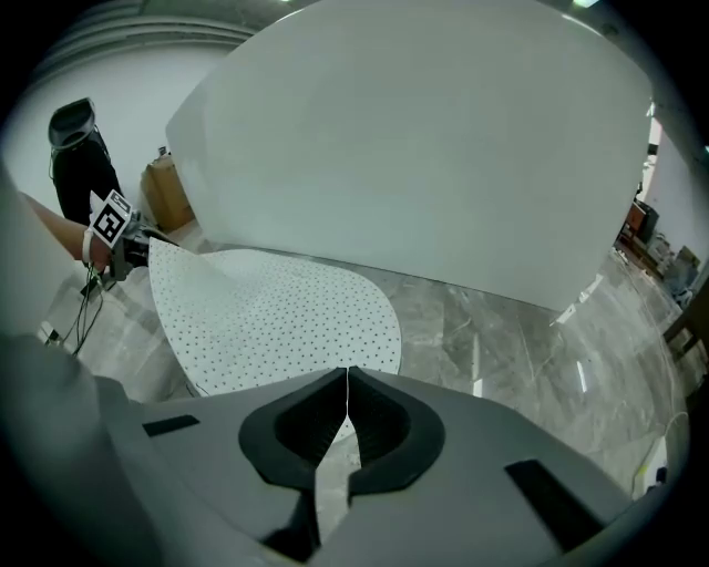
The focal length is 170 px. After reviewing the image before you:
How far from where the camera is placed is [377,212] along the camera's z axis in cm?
30.4

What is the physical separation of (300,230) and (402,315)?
316 millimetres

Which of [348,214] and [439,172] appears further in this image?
[348,214]

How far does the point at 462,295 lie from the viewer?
0.32 metres

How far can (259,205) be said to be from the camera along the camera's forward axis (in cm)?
40.3

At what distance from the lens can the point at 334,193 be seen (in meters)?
0.31

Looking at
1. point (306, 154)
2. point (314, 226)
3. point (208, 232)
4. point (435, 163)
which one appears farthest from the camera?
point (208, 232)

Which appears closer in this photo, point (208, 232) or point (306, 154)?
point (306, 154)

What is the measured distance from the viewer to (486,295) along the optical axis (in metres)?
0.31

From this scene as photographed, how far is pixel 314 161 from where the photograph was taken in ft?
0.91

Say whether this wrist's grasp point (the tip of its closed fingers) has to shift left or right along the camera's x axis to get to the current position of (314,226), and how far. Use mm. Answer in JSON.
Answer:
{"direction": "left", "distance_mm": 85}

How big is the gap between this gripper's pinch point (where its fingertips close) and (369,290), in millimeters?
237

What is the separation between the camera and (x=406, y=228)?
11.94 inches

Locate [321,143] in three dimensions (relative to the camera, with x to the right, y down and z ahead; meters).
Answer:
(-0.055, -0.256, 0.248)

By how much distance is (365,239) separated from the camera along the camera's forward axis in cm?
35.6

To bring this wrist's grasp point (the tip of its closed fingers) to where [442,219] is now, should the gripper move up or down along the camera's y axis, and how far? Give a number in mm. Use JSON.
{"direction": "up", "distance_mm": 167}

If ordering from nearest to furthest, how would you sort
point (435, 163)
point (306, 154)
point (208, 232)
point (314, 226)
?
point (435, 163)
point (306, 154)
point (314, 226)
point (208, 232)

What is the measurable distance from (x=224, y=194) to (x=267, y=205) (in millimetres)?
207

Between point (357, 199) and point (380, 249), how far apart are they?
115 mm

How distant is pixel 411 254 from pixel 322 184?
230 millimetres

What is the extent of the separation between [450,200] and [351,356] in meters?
0.30

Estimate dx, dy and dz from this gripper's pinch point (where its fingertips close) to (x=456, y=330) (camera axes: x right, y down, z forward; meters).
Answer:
(0.193, 0.029, 0.158)

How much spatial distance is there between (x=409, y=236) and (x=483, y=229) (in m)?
0.14

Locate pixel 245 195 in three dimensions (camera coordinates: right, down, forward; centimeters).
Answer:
(-30.5, -25.5, 39.7)

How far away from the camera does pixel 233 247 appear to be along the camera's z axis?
1.831 ft

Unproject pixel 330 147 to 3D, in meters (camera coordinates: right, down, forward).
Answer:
(-0.039, -0.245, 0.250)

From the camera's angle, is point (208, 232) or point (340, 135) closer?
point (340, 135)
